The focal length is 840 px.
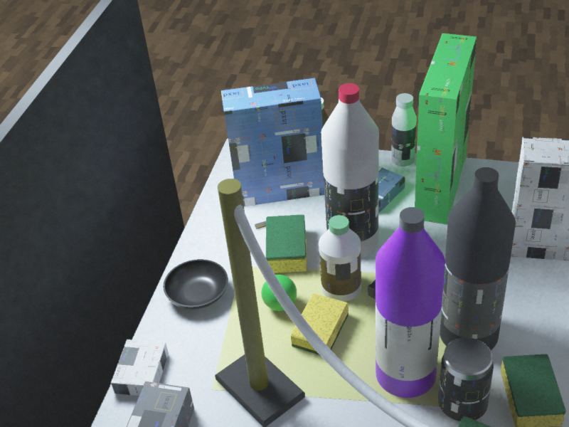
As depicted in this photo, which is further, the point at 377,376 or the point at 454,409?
the point at 377,376

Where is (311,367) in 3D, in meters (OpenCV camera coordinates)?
(0.040, 0.229, 1.251)

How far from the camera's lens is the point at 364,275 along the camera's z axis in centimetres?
138.3

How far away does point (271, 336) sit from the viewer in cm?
130.1

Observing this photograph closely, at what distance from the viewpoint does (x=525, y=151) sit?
4.181ft

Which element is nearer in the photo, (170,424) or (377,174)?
(170,424)

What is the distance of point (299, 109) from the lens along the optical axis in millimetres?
1406

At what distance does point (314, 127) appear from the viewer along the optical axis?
1435mm

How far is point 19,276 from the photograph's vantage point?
4.076ft

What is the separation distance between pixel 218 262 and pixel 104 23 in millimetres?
448

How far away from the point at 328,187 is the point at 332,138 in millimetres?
98

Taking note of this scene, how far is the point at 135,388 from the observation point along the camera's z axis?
122.3 centimetres

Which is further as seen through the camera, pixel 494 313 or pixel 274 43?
pixel 274 43

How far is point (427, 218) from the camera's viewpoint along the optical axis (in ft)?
4.79

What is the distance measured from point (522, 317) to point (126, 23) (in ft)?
2.77

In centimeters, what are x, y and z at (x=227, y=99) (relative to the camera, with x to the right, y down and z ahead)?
(-9.6, -19.2, 141.5)

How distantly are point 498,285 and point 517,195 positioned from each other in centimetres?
22.3
